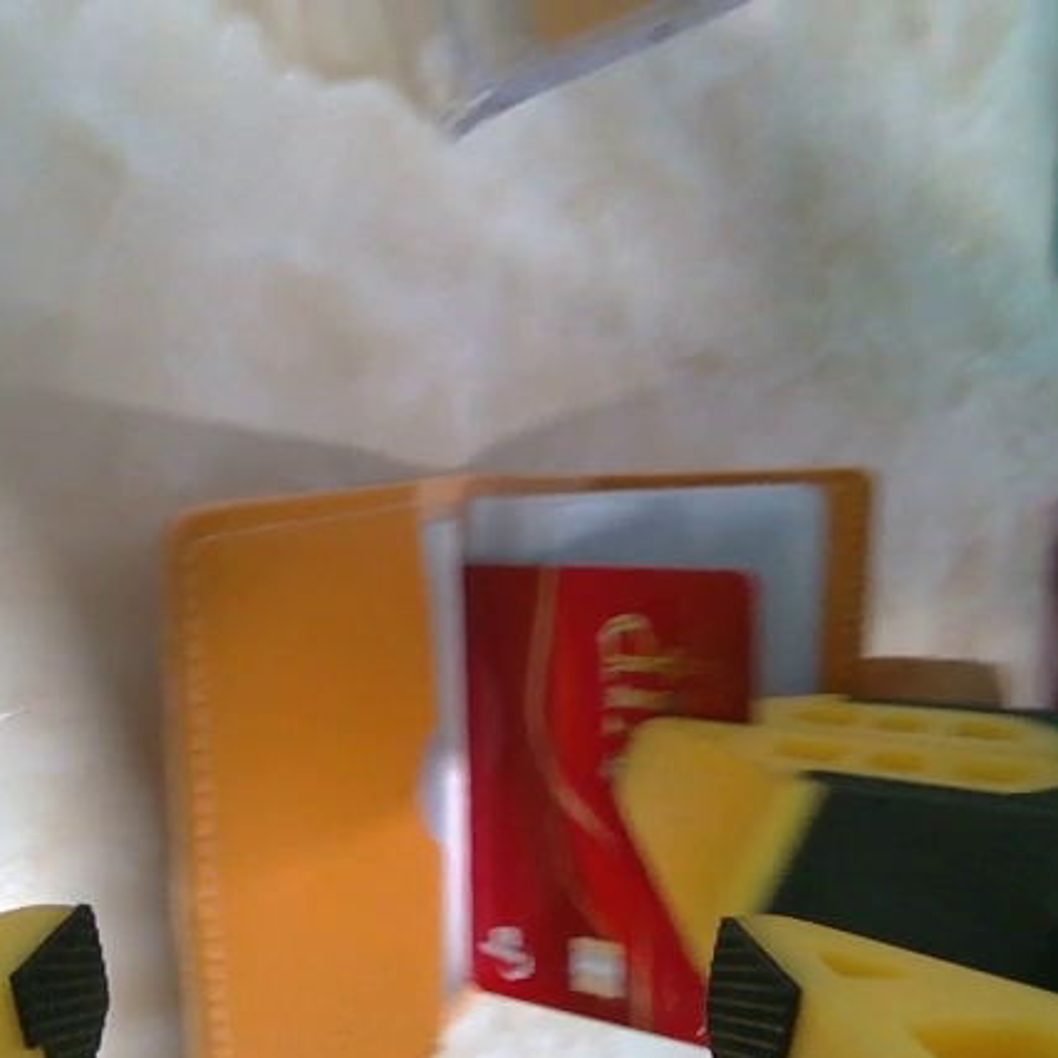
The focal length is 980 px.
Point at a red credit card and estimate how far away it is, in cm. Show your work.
Location: (583, 655)
Edge pixels: (601, 1017), (611, 569)
Size in the image = sqrt((611 - 601)**2 + (1017 - 569)**2) = 448 px
Real size ~ 8.1 cm
Distance from the camera = focal length * real size / size in the image = 980 * 8.1 / 448 = 17.7 cm
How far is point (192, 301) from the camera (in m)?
0.141
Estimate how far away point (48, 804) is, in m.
0.136
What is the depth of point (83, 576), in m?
0.135
